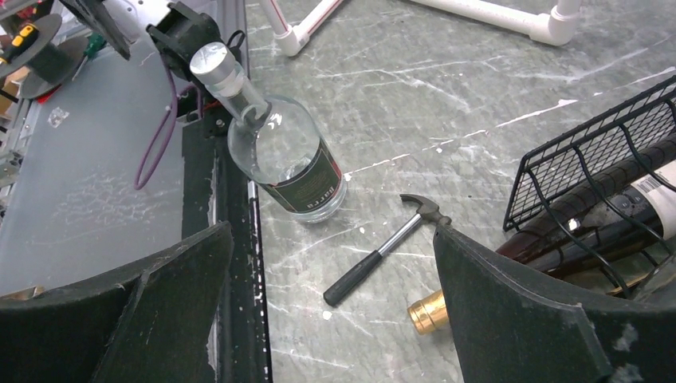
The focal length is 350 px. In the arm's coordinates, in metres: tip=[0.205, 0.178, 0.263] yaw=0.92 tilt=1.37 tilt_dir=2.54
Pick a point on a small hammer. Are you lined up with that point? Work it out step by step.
Small hammer: at (383, 246)
Where the gripper would land if lowered straight down: (404, 316)
Offset right in the image ~ -0.017 m
Offset up in the image ~ 0.076 m
Image right, in the arm's axes = (cos(yaw), sin(yaw)) = (cos(0.92), sin(0.92)) = (0.606, 0.796)
Image up, in the arm's axes = (-sin(yaw), cos(yaw)) = (-0.796, 0.606)
Move = offset right * image right + offset up * image up = -0.017 * (0.606, 0.796) + 0.076 * (-0.796, 0.606) = (-0.071, 0.033) m
Goal = tip + move = (0.205, 0.178) + (-0.071, 0.033) = (0.134, 0.211) m
Length of the move = sqrt((-0.071)**2 + 0.033**2) = 0.078 m
Lined up (within 0.02 m)? 0.078 >= 0.02, so no
